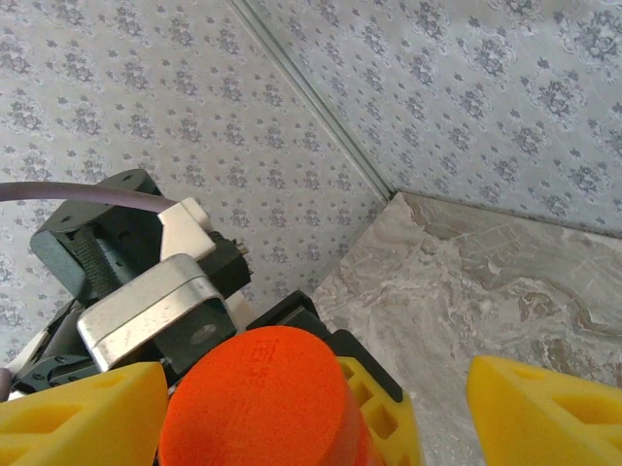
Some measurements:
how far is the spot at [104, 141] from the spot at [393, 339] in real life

61.4 cm

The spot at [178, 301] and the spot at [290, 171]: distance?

74.3 cm

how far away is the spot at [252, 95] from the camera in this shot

77.0 cm

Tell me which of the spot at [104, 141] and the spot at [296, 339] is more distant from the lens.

The spot at [104, 141]

